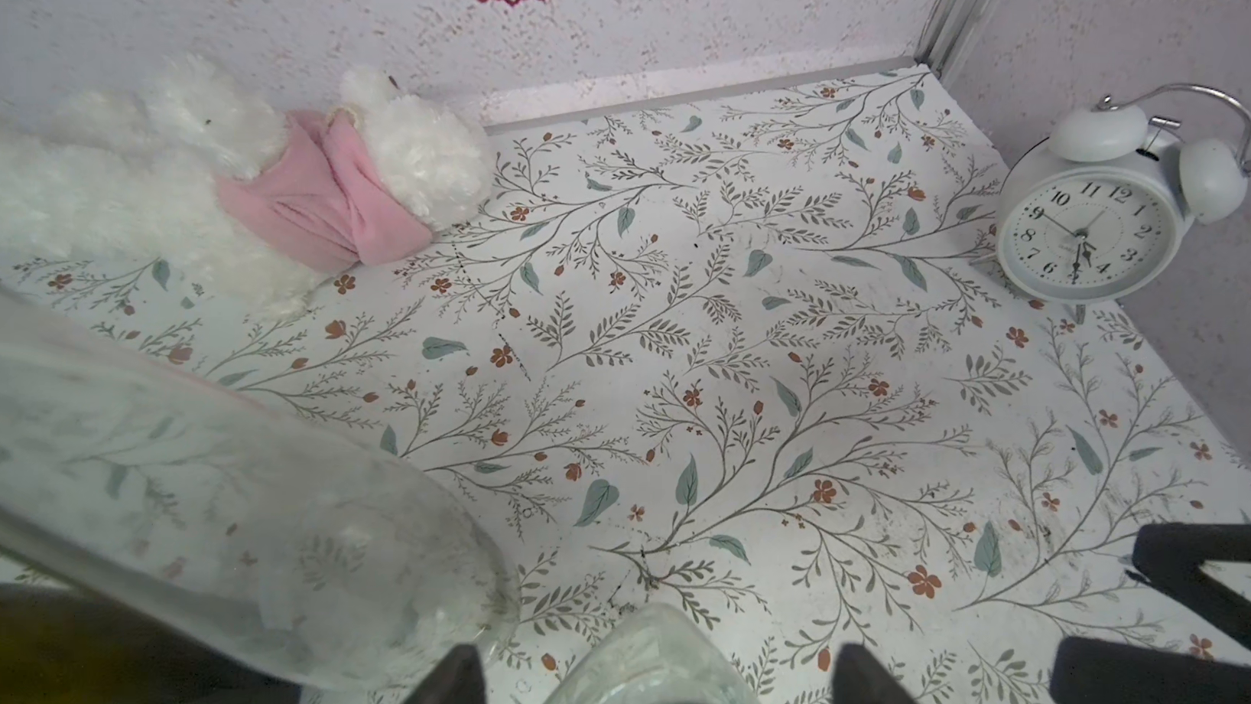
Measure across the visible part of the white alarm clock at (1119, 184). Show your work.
Actual span ≈ 11.1 cm
Opposite edges: (1063, 118), (1176, 252)
Apparent span = √((1176 - 1063)² + (252 - 118)²) = 175 px
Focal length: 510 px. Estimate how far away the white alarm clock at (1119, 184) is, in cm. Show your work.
Depth = focal length × actual span / apparent span = 510 × 11.1 / 175 = 32.3 cm
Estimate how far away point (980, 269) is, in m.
0.432
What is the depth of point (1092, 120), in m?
0.332
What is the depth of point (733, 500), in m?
0.333
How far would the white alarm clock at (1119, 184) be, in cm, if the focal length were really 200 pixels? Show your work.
Depth = focal length × actual span / apparent span = 200 × 11.1 / 175 = 12.7 cm
